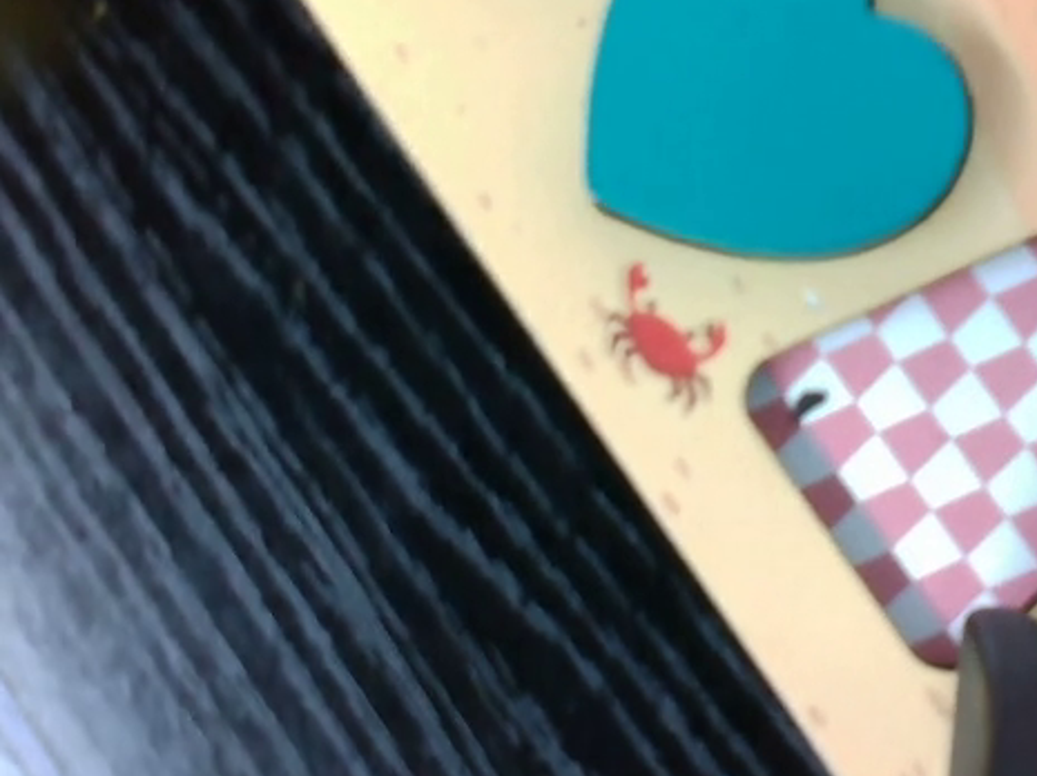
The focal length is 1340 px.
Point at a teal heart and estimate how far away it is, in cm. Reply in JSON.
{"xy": [770, 61], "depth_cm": 12.8}
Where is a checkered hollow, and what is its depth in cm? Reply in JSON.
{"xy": [971, 440], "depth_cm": 13.1}
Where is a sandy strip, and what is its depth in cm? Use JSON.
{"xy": [538, 172], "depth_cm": 13.4}
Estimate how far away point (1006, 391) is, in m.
0.131
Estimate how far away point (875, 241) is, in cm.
12.8
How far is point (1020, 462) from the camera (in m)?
0.131
